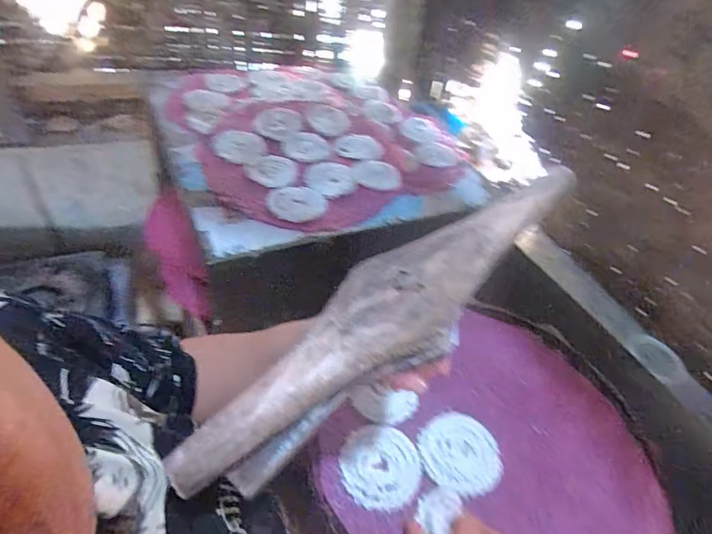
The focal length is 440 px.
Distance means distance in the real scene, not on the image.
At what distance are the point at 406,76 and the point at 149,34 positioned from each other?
729 mm

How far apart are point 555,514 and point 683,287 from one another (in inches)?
19.67

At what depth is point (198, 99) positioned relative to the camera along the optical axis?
0.82 metres

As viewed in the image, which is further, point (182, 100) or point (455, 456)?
point (182, 100)

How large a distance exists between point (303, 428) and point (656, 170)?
0.77 meters

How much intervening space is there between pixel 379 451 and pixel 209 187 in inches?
18.03

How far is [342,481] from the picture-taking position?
418 mm

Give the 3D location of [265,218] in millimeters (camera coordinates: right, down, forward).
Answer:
(-132, -71, 638)

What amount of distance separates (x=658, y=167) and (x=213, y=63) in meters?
1.06

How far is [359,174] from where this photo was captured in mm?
743

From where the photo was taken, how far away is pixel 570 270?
892 mm

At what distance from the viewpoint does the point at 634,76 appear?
749mm

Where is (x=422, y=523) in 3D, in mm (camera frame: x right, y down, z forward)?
(60, 233, 395)

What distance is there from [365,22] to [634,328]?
1.04m

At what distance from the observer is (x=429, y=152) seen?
2.836 feet

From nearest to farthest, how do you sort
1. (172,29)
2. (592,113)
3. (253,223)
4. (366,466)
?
(366,466), (253,223), (592,113), (172,29)

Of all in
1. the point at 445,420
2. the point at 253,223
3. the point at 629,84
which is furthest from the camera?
the point at 629,84

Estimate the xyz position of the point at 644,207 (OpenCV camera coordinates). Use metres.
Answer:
(0.508, -0.105, 0.768)

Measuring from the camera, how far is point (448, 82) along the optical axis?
4.173 feet

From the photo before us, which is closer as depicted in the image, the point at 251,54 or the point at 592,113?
the point at 592,113

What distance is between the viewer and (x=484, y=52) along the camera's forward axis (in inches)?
42.90

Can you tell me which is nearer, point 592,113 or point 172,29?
point 592,113

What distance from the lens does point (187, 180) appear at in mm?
671
